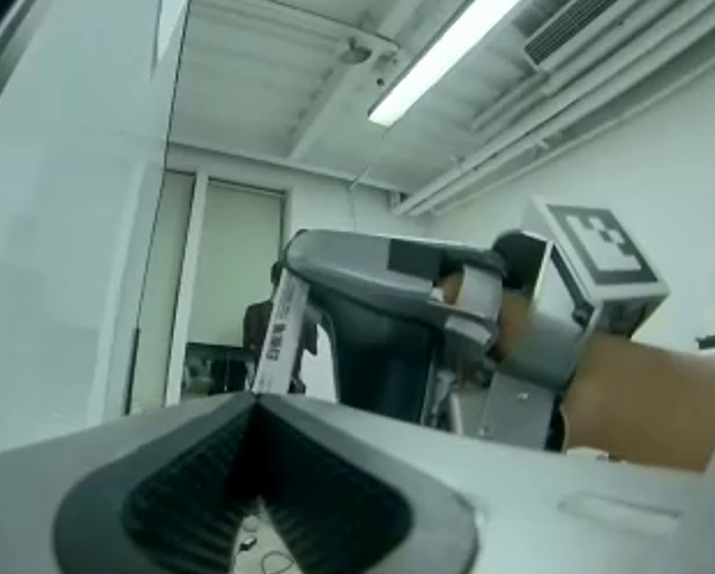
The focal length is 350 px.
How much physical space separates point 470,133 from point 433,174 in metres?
0.680

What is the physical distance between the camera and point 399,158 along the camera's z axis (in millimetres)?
2956

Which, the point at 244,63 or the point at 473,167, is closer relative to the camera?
the point at 244,63

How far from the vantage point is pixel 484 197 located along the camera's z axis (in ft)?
9.769

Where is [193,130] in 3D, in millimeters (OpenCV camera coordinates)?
(-1237, -1208, 2306)

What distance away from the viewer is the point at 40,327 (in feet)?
0.322

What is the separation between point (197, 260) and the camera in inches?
97.30

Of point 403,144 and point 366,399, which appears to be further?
point 403,144

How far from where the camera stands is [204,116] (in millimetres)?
2180

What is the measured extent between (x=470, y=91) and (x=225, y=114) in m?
1.740

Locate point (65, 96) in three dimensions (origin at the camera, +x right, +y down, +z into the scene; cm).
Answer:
(-8.9, -5.9, 7.3)

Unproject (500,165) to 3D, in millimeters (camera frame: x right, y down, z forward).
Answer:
(1174, -923, 2704)

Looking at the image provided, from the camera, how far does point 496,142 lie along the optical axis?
7.481 feet

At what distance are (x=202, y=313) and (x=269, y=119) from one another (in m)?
1.561

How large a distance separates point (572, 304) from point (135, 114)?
30.6 centimetres

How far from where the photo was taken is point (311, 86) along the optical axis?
2041 mm

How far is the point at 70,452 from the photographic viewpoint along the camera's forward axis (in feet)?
0.196

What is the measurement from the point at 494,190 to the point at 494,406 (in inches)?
121.17

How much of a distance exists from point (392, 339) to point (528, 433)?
0.076 meters

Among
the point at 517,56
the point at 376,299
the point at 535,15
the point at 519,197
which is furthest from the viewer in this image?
the point at 519,197

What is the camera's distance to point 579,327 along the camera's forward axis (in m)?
0.135

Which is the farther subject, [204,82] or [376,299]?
[204,82]

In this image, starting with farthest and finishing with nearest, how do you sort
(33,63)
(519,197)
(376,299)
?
(519,197), (376,299), (33,63)
